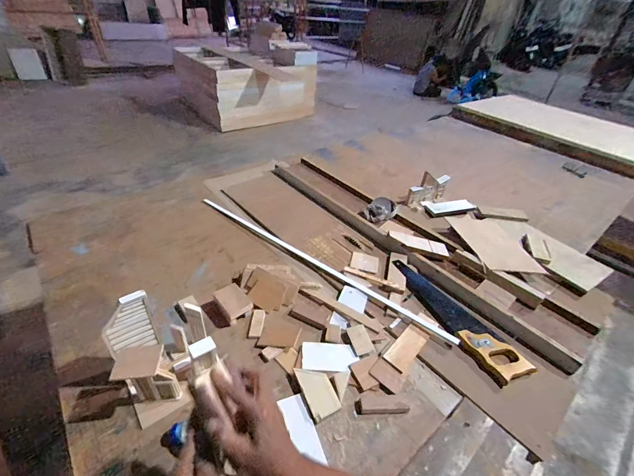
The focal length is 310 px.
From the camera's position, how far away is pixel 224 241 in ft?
3.204

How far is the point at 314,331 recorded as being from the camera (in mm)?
735

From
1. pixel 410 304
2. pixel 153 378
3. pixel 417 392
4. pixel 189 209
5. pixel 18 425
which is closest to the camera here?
pixel 153 378

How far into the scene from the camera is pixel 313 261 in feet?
2.960

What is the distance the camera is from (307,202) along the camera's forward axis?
1.188 meters

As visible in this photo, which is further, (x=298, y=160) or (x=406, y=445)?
(x=298, y=160)

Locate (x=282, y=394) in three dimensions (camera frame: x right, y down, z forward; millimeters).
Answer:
(-68, 309, 616)

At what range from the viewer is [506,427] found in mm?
609

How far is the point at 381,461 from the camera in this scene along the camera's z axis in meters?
0.545

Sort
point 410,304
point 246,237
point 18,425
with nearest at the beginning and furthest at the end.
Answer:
point 410,304 → point 246,237 → point 18,425

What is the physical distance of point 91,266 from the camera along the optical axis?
0.866 m

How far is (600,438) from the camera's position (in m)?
1.332

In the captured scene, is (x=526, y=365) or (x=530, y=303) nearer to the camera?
(x=526, y=365)

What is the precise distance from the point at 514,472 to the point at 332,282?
115.9 centimetres

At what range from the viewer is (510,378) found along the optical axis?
67.3 centimetres

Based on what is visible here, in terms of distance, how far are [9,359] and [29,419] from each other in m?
0.288

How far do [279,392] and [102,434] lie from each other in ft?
1.020

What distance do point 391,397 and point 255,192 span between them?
0.878m

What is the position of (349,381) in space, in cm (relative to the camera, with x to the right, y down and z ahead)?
(6.8, 29.6, 64.4)

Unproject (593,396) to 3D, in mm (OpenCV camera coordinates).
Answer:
(1317, 753, 1488)

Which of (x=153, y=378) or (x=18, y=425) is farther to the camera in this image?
(x=18, y=425)

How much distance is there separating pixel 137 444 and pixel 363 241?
2.426 ft

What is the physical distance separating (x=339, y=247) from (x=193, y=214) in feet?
1.685
